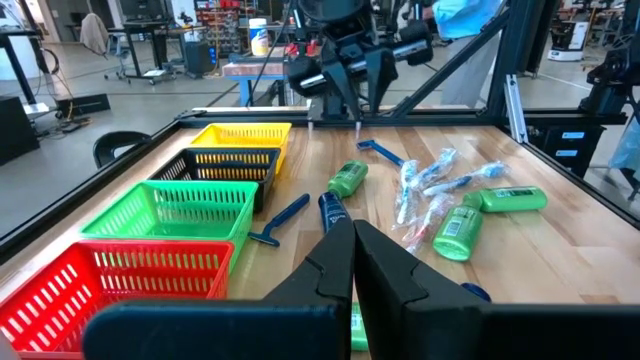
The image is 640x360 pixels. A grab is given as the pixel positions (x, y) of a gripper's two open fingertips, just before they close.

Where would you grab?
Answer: [[432, 227], [486, 244]]

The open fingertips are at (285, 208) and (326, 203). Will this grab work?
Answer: No

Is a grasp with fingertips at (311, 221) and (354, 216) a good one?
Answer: Yes

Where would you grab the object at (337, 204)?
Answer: [[312, 217], [350, 212]]

